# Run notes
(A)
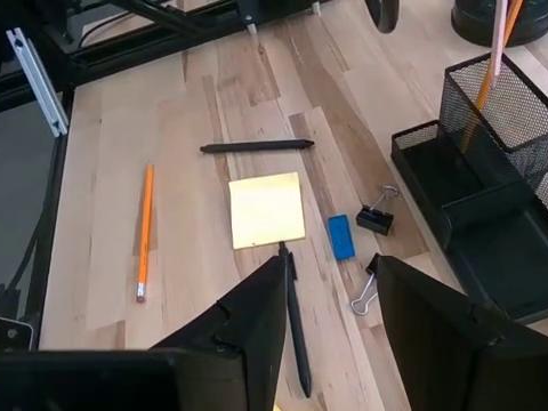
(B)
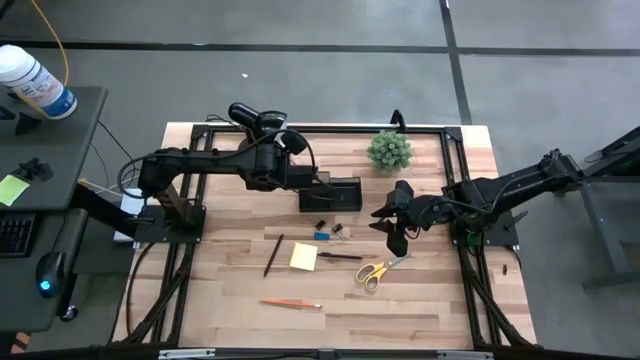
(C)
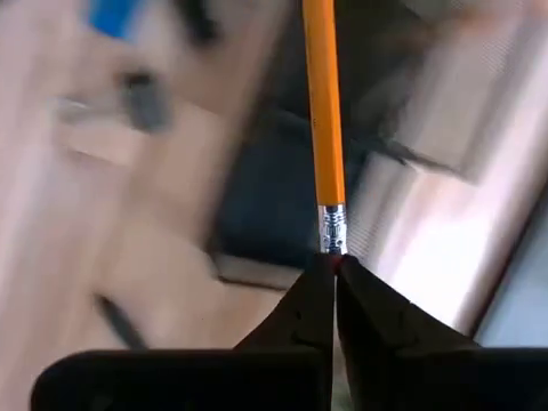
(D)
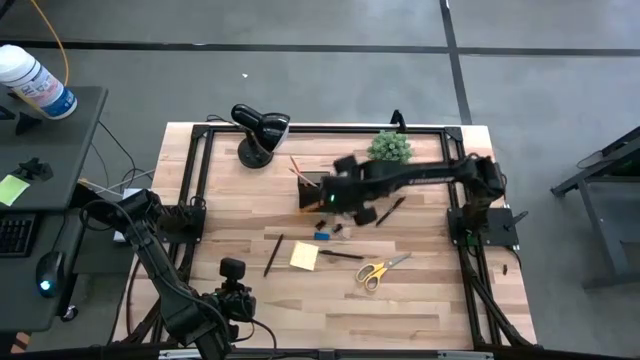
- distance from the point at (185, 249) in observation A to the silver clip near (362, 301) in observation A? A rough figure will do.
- Roughly 20 cm in a straight line.
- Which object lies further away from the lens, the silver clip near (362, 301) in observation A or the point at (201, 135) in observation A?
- The point at (201, 135) in observation A is farther.
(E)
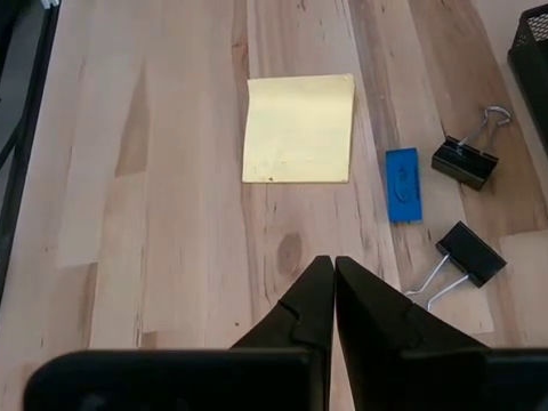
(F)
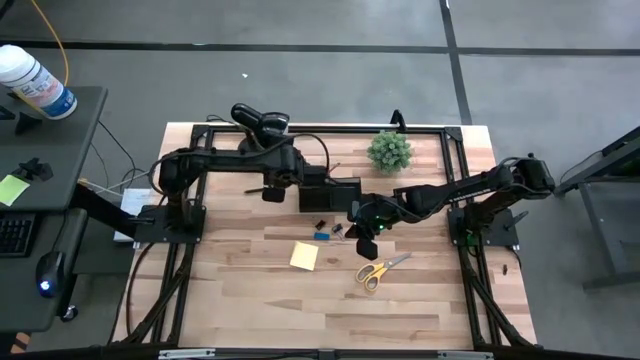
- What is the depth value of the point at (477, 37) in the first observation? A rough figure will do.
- Depth: 46 cm.
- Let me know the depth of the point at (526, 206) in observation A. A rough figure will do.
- Its depth is about 33 cm.
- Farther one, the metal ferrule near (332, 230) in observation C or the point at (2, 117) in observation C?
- That's the point at (2, 117) in observation C.
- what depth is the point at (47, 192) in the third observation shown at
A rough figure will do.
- Looks like 22 cm.
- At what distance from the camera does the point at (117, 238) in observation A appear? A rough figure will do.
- That's 44 cm.
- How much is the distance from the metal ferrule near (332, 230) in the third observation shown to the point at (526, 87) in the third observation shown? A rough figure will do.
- Roughly 34 cm.
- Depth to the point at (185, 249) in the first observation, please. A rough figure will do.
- Roughly 41 cm from the viewpoint.
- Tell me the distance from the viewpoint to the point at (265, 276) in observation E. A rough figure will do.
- Somewhere near 24 cm.
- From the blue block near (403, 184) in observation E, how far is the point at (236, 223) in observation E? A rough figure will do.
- Best guess: 12 cm.
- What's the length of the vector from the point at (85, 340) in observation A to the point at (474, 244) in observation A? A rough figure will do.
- Somewhere around 39 cm.
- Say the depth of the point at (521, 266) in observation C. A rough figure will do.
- Approximately 41 cm.
